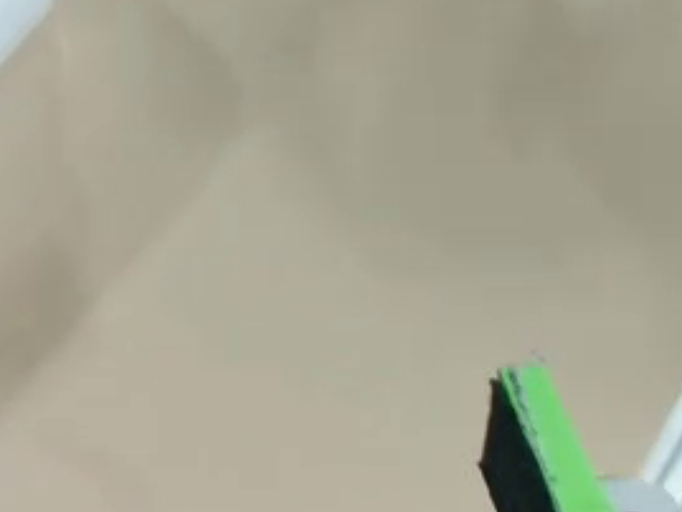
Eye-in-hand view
### Can you estimate how far pixel [384, 330] is from pixel [513, 16] (cm)? Round it. Reply in plain English.
The distance separating pixel [513, 16] and pixel [384, 330] is roughly 19 cm.

### Can you estimate how far pixel [581, 198] is from pixel [3, 64] (cm)? Round it. Reply in plain English.
The distance separating pixel [3, 64] and pixel [581, 198] is roughly 30 cm.

### Can you estimate how far pixel [460, 51] is from pixel [470, 447] (cm)? Round it. Reply in plain English.
The distance separating pixel [470, 447] and pixel [460, 51] is roughly 20 cm.

### From where this photo was taken, how far away is pixel [3, 64] (cm)? Round it. Reply in plain English.
From the lens, pixel [3, 64] is about 41 cm away.

